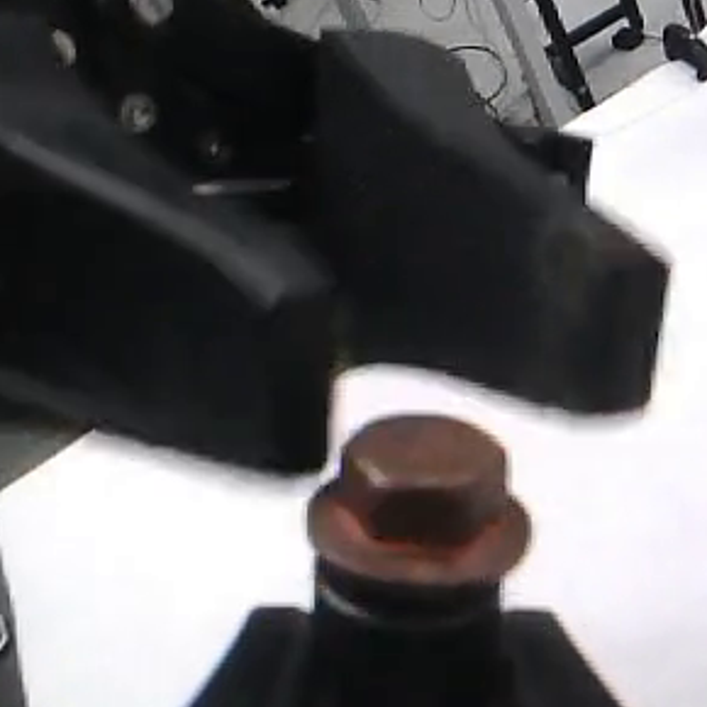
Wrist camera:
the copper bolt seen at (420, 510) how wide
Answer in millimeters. 18
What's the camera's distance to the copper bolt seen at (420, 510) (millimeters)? 102
